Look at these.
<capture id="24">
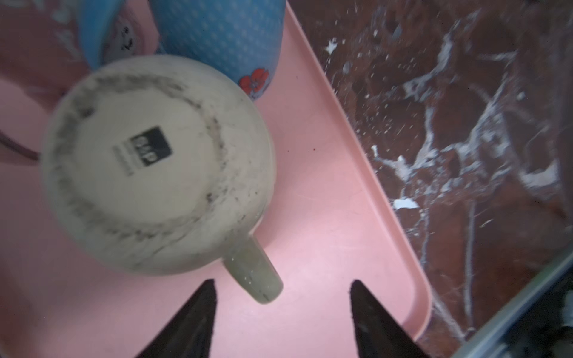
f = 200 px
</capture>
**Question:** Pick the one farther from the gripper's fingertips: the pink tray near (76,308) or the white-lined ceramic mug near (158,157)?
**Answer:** pink tray

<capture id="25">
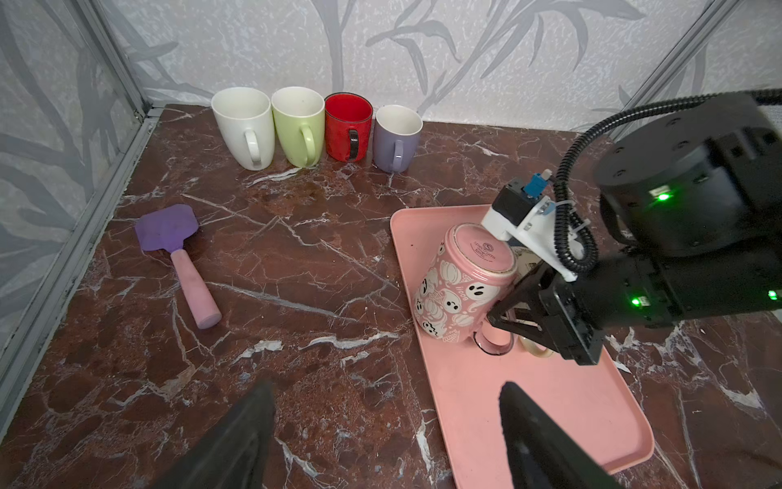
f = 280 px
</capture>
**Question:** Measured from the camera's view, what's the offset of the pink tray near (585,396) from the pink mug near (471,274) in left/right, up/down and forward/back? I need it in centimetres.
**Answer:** 17.6 right, then 15.9 down, then 8.8 forward

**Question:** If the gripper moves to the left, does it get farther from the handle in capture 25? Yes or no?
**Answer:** no

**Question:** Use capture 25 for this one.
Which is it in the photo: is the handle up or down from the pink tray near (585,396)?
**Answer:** up

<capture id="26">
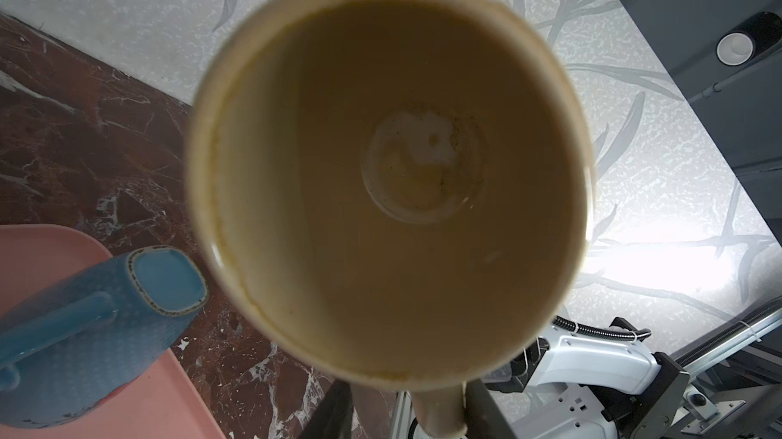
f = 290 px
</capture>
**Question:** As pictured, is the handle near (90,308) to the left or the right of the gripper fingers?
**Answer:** left

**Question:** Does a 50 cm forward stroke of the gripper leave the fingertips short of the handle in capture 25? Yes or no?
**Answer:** no

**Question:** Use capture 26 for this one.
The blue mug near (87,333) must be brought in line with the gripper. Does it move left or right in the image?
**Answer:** right

